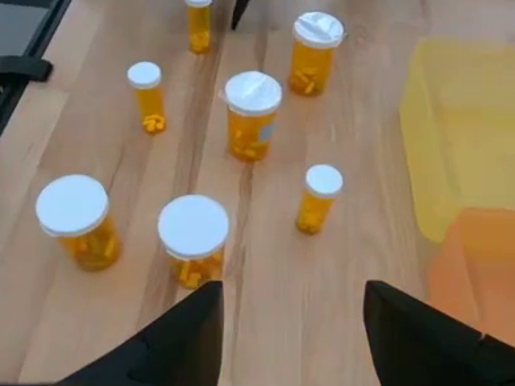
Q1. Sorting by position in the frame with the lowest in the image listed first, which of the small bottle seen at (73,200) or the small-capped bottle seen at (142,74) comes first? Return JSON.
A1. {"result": "the small bottle"}

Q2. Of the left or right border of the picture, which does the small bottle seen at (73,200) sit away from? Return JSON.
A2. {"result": "right"}

